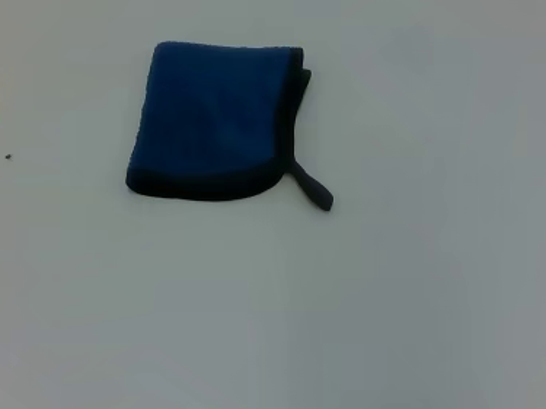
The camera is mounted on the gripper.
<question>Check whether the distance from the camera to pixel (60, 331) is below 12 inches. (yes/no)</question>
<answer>no</answer>
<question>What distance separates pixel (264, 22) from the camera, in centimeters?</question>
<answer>65.2 centimeters</answer>
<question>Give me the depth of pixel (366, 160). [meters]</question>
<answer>0.582 meters</answer>
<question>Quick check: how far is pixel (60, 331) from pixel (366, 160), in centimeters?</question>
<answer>22.3 centimeters</answer>
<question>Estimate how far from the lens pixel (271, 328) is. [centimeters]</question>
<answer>51.6 centimeters</answer>
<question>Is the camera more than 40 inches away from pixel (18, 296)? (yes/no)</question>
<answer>no</answer>
